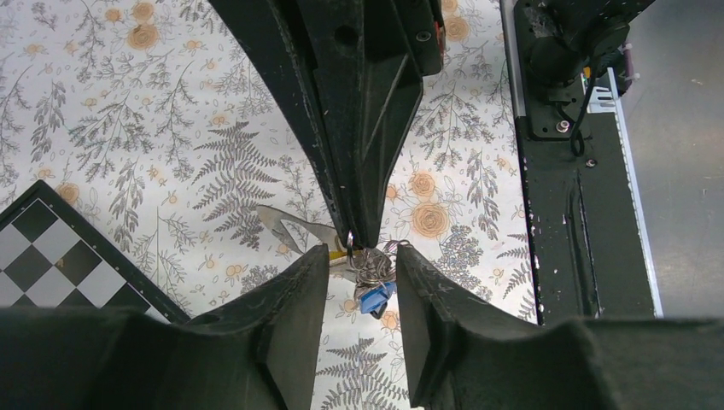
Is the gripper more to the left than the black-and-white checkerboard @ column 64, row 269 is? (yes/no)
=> no
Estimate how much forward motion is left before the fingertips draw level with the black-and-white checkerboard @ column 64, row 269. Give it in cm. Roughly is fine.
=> 11 centimetres from the fingertips.
